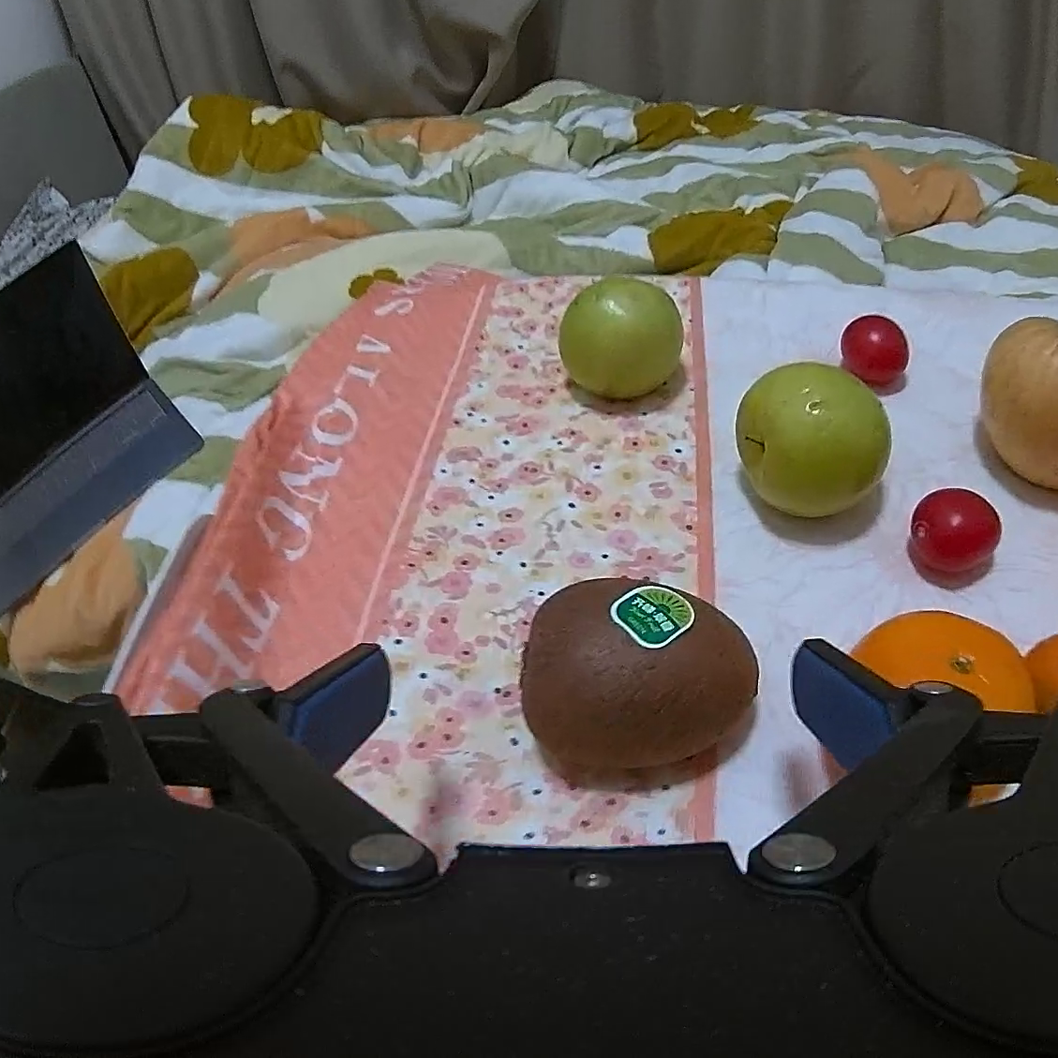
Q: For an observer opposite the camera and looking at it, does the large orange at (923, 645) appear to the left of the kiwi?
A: yes
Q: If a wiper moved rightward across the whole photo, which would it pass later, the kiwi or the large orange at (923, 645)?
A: the large orange
